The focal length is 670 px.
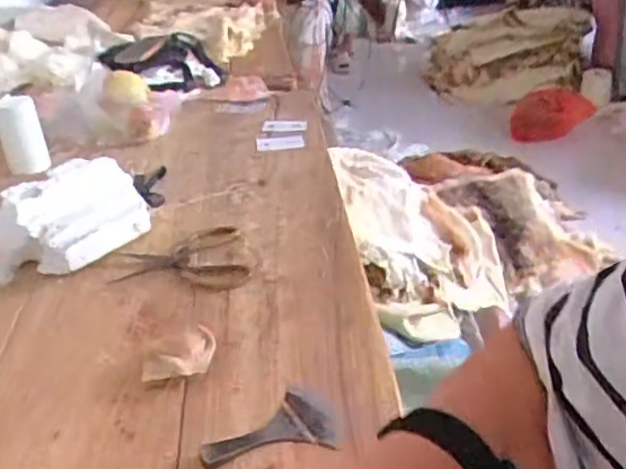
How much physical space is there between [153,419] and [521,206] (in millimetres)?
1696

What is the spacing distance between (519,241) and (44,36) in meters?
1.373

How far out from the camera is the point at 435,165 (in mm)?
2173

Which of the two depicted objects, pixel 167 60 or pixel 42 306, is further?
pixel 167 60

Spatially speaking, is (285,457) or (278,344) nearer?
(285,457)

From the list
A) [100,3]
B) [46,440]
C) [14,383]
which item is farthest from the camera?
[100,3]

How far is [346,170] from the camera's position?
157.0 cm

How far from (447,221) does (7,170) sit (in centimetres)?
92.9

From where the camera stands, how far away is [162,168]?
107.1 cm

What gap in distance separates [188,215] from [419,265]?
65.5 centimetres

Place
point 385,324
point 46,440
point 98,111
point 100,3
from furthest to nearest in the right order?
point 100,3
point 385,324
point 98,111
point 46,440

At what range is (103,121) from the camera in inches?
47.61

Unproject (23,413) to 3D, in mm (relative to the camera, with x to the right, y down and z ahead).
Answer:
(-266, 164, 609)

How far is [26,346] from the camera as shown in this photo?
2.299ft

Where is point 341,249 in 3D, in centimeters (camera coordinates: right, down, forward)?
(3.7, 2.0, 87.5)

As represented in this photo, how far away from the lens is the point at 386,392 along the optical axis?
2.097 ft

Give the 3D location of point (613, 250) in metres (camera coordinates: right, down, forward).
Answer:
(0.935, 0.051, 2.124)

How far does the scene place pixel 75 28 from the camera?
58.32 inches

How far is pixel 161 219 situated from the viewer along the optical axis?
945 mm

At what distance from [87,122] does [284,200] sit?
45.7 cm

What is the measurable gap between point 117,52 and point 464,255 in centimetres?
93.0

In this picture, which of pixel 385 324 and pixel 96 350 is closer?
pixel 96 350

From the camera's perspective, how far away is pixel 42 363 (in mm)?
672
